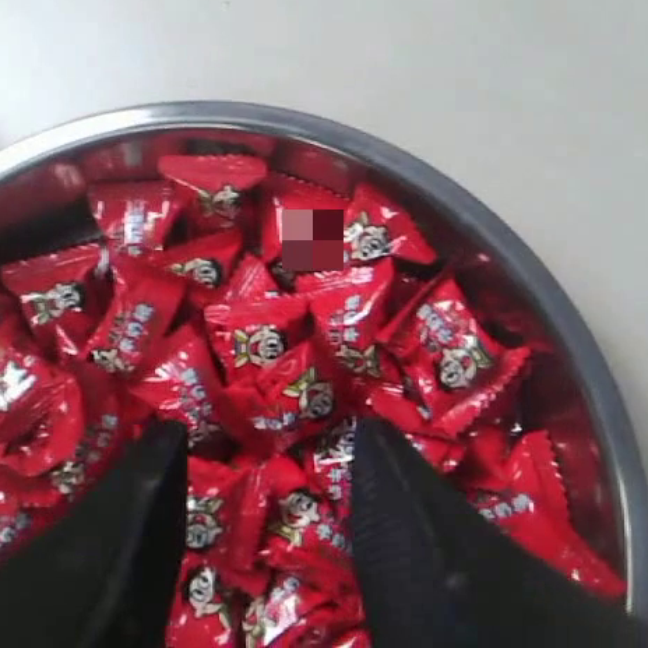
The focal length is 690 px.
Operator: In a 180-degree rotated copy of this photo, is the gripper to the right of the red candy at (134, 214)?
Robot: no
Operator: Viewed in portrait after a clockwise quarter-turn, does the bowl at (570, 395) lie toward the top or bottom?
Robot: bottom
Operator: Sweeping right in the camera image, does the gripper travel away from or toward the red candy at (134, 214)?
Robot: away from
